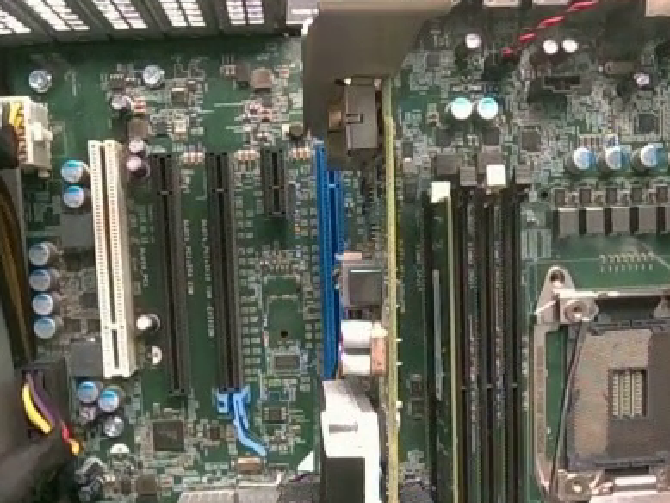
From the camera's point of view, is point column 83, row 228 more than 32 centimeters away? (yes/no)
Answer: No.
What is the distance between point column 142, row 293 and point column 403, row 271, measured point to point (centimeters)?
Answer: 10.1
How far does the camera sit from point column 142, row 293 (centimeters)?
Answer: 25.7
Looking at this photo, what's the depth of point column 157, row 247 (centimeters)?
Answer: 25.6
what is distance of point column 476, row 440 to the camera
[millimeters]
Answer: 265
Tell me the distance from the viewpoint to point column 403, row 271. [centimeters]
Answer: 26.4
